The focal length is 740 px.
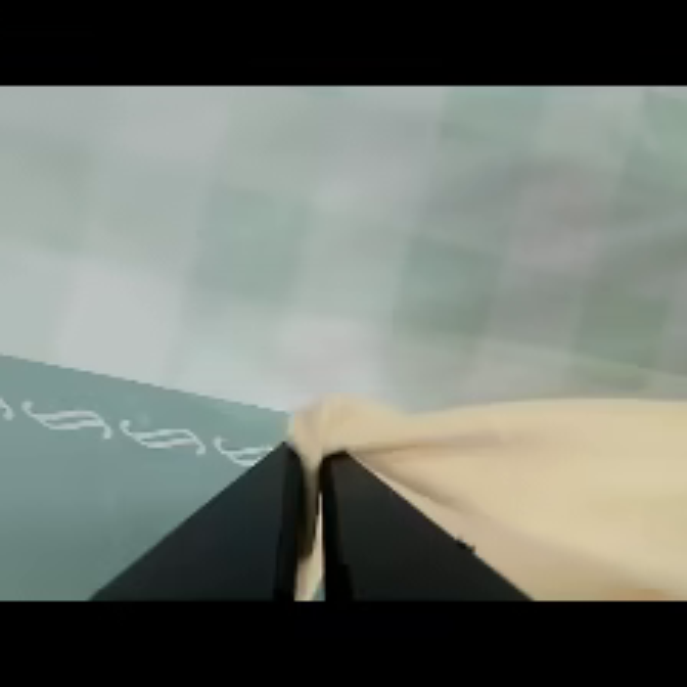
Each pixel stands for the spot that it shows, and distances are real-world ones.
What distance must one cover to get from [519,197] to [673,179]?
6.9cm

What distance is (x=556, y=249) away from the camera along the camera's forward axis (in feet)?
0.988

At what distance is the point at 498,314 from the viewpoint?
0.983 ft

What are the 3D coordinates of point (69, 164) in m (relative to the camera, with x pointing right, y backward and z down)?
(-0.089, -0.260, -0.068)

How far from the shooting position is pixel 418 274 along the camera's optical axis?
0.953ft

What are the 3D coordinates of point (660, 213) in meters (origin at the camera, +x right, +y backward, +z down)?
(0.143, -0.309, -0.060)

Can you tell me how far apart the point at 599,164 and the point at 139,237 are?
0.186 metres

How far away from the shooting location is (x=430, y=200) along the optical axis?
288 mm

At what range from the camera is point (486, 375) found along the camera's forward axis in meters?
0.302

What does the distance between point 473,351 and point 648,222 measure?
93mm

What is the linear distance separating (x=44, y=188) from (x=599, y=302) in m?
0.222

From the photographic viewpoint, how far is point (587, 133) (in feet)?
0.978

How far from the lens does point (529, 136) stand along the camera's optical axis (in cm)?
29.3

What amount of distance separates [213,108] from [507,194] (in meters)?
0.119

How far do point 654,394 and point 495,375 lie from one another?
7.5 cm

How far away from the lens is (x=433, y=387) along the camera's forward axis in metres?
0.298

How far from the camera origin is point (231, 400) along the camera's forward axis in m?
0.281

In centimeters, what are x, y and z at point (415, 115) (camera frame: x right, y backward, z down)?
(3.7, -28.3, -9.3)
